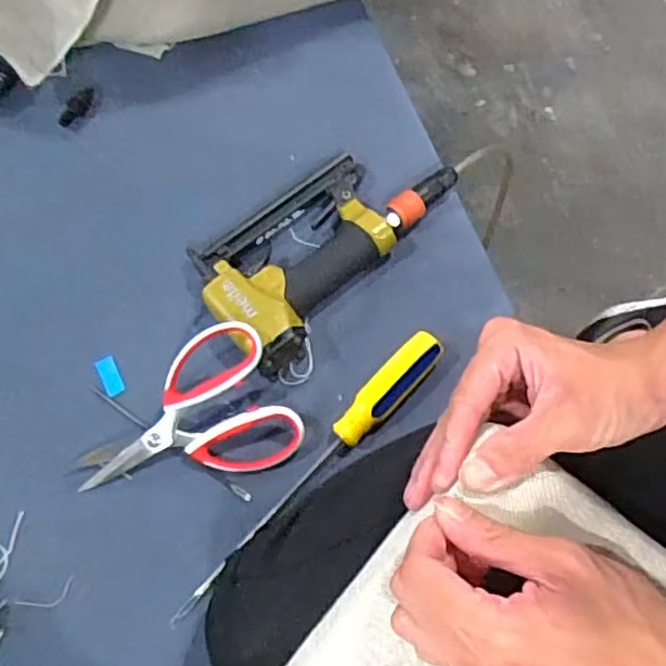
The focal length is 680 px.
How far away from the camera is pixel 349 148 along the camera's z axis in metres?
0.66

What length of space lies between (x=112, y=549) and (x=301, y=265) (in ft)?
0.93

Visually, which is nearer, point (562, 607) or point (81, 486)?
point (562, 607)

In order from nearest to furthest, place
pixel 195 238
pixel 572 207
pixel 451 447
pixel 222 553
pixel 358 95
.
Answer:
pixel 451 447
pixel 222 553
pixel 195 238
pixel 358 95
pixel 572 207

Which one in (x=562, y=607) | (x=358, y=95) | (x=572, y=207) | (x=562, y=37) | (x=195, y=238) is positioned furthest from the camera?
(x=562, y=37)

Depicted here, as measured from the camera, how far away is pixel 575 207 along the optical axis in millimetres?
1472

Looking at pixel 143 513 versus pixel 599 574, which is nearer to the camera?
pixel 599 574

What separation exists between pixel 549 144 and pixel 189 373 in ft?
4.00

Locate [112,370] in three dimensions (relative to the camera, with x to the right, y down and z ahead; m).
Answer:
(-0.190, 0.032, 0.581)

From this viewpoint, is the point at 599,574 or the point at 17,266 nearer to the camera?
the point at 599,574

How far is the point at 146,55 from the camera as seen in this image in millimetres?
710

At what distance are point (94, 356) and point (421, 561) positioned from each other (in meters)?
0.40

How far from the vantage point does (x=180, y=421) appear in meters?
0.57

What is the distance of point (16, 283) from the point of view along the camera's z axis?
0.63m

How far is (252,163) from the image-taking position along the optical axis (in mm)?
659

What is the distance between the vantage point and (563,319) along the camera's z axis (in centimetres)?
141.5

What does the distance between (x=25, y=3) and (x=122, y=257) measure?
0.772ft

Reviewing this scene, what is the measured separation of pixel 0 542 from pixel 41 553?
0.04m

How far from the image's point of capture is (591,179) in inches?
58.82

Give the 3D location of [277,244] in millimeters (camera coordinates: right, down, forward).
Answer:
(-51, -81, 621)

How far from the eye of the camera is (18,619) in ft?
1.67

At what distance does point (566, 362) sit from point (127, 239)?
43.8 centimetres

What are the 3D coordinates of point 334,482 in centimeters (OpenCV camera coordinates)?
(0.1, 11.8, 53.7)
